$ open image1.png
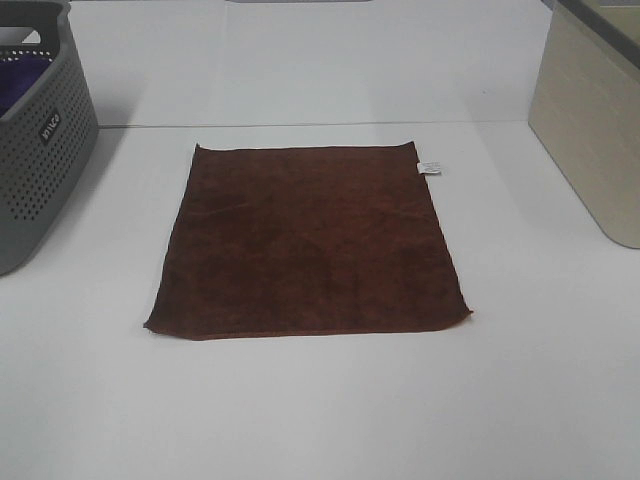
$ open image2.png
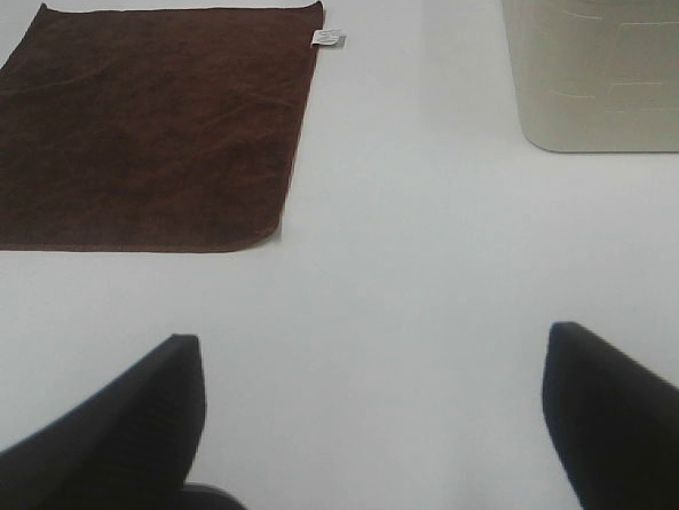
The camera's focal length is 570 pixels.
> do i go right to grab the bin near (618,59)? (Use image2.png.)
yes
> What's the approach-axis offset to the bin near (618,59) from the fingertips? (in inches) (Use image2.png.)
11.5
